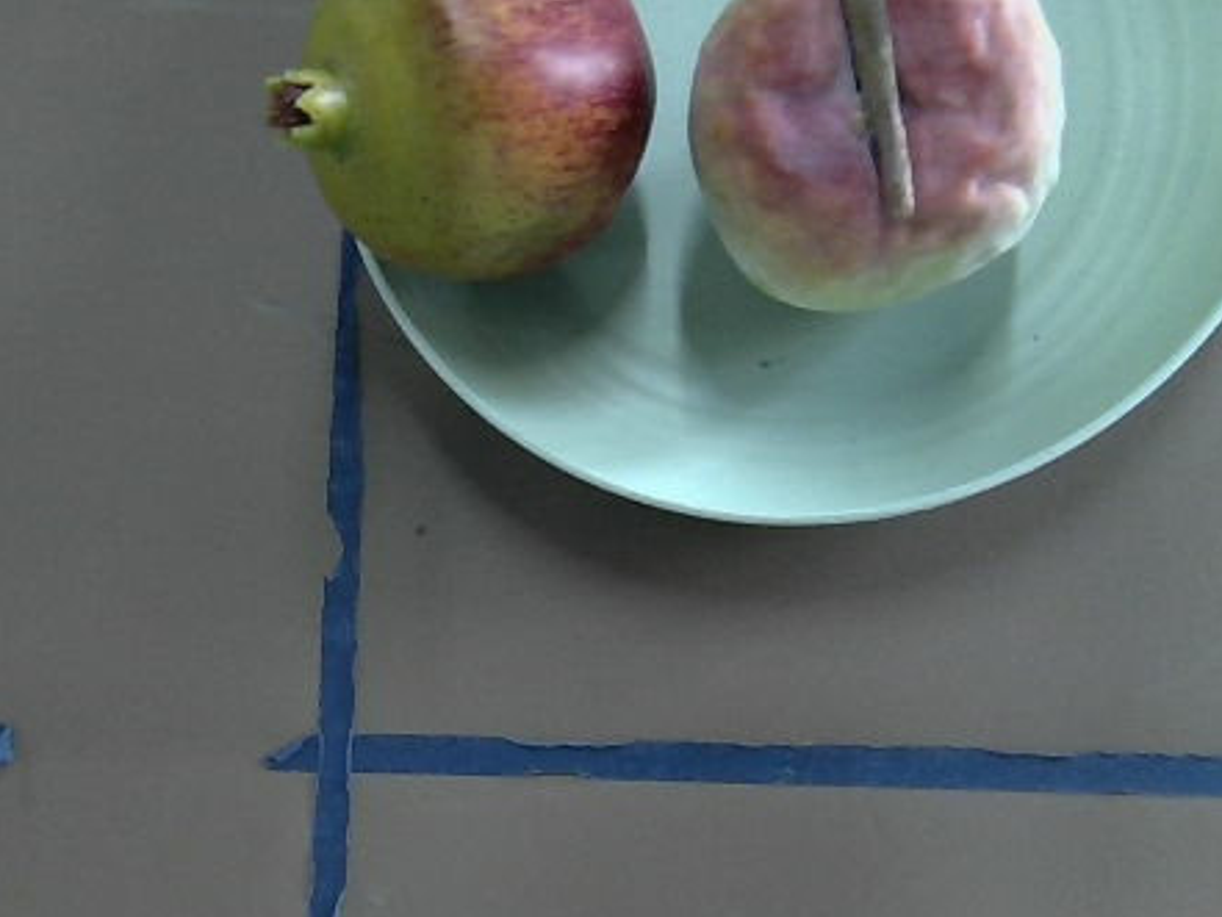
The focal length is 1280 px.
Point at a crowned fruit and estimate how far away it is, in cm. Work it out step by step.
Position in the image: (486, 101)
Endpoints: (267, 106), (652, 106)
Size in the image = 652 - 267 = 385 px
True size ≈ 8.1 cm
Depth = focal length * true size / size in the image = 1280 * 8.1 / 385 = 26.9 cm
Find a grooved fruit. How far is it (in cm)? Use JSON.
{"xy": [877, 112], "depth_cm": 25.1}
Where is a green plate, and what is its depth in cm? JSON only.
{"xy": [929, 403], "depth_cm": 30.5}
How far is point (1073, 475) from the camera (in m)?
0.309
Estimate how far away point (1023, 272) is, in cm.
30.6
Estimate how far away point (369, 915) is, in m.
0.326
